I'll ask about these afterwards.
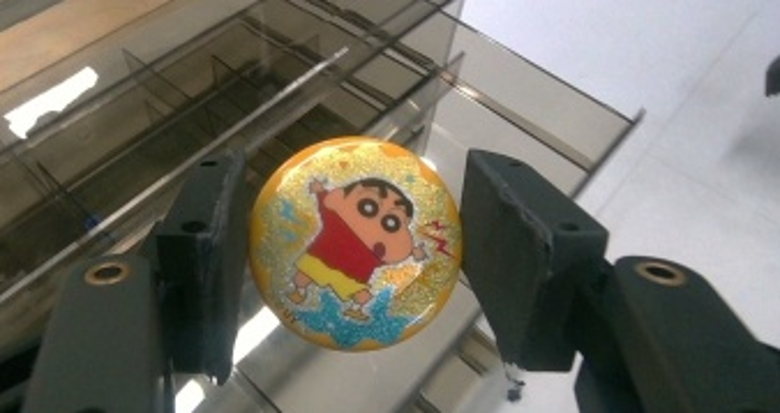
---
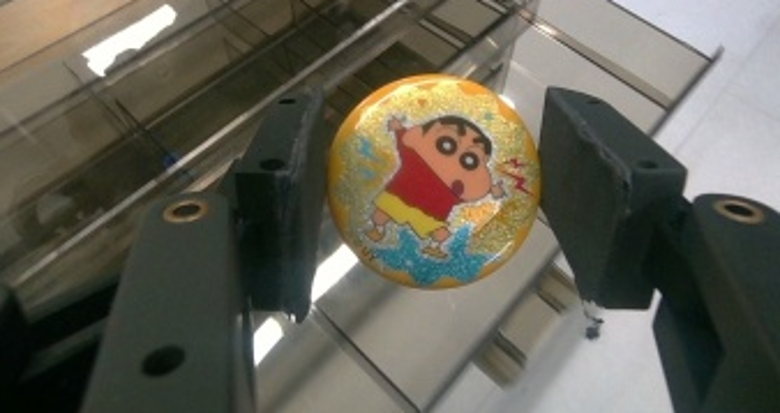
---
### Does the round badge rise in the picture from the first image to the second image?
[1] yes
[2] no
[1] yes

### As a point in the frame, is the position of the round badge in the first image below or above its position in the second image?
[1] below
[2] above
[1] below

